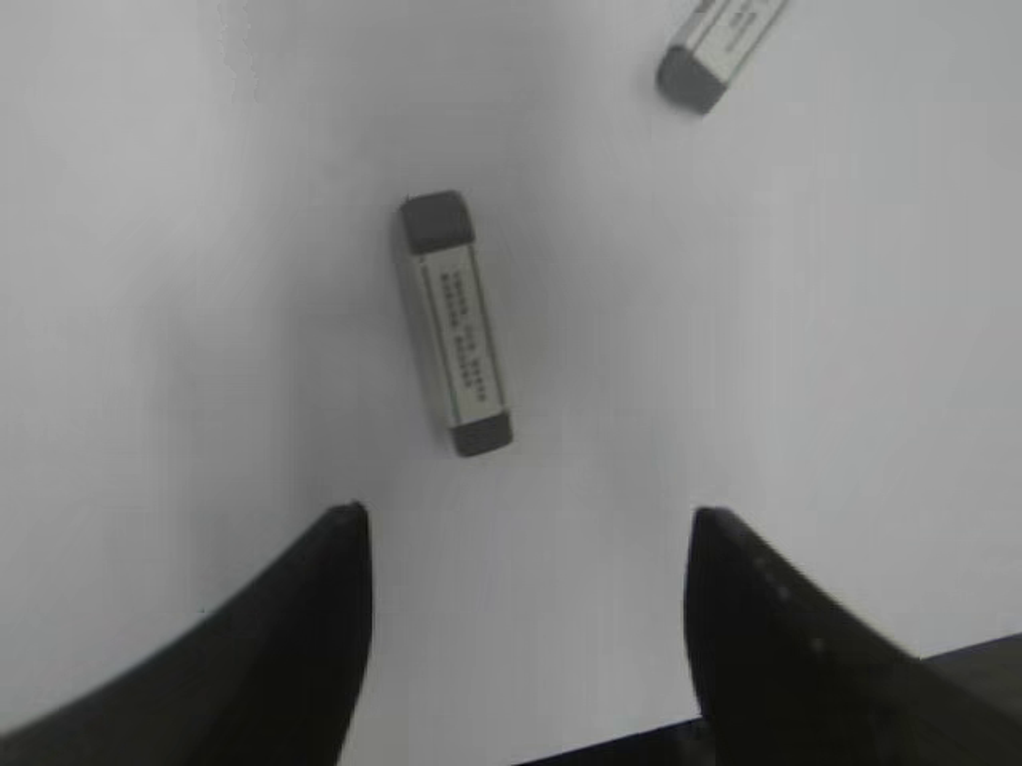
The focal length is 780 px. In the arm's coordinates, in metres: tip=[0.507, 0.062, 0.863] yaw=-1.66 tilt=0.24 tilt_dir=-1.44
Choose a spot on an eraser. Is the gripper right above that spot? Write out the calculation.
Eraser: pixel (449, 311)
Where the gripper would land: (447, 393)
Offset right in the image ~ 0.000 m
Offset up in the image ~ 0.021 m
Image right, in the arm's axes = (cos(yaw), sin(yaw)) = (cos(-1.66), sin(-1.66)) = (-0.089, -0.996)
Image up, in the arm's axes = (-sin(yaw), cos(yaw)) = (0.996, -0.089)
Move = offset right * image right + offset up * image up = 0.000 * (-0.089, -0.996) + 0.021 * (0.996, -0.089) = (0.021, -0.002) m
Goal = tip + move = (0.507, 0.062) + (0.021, -0.002) = (0.528, 0.060) m
Length of the move = sqrt(0.021**2 + (-0.002)**2) = 0.021 m
Lined up (within 0.02 m)? 0.021 >= 0.02, so no
